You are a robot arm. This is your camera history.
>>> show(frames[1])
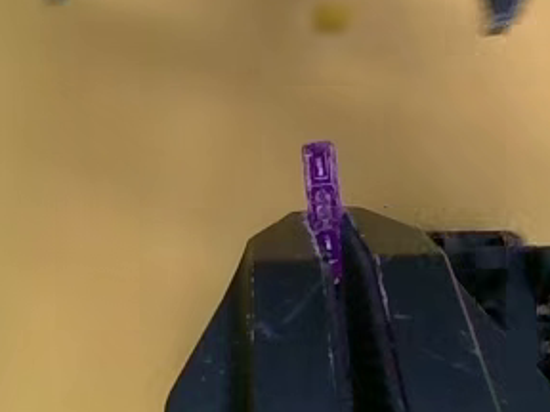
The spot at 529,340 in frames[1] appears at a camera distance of 0.164 m.
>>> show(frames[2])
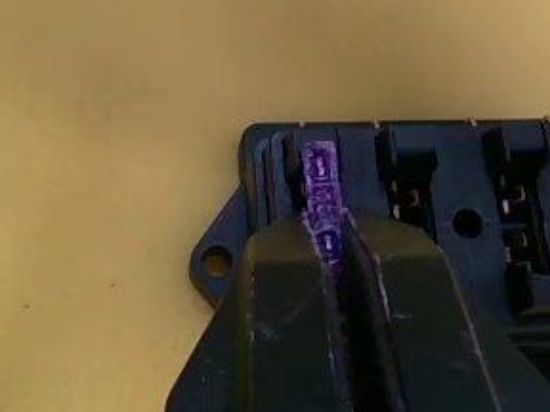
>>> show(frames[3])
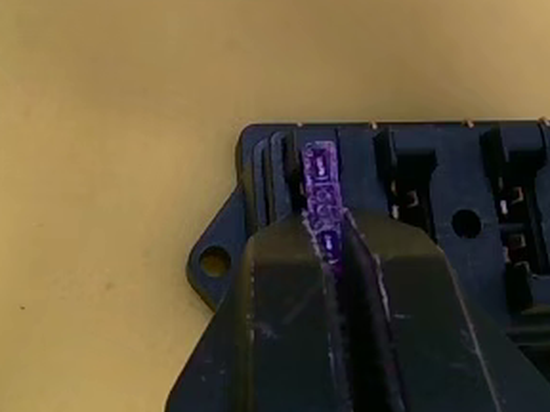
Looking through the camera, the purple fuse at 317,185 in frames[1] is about 0.102 m away.
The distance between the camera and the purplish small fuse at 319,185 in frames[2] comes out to 0.111 m.
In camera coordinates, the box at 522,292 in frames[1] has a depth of 0.168 m.
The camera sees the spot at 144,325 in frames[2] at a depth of 0.129 m.
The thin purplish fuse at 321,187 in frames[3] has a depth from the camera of 0.113 m.
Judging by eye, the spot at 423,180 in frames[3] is 0.129 m from the camera.
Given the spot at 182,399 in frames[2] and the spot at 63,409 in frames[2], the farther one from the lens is the spot at 63,409 in frames[2].
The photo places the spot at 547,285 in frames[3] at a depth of 0.122 m.
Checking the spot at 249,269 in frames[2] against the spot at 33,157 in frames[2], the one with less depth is the spot at 249,269 in frames[2].
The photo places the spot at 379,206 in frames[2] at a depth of 0.126 m.
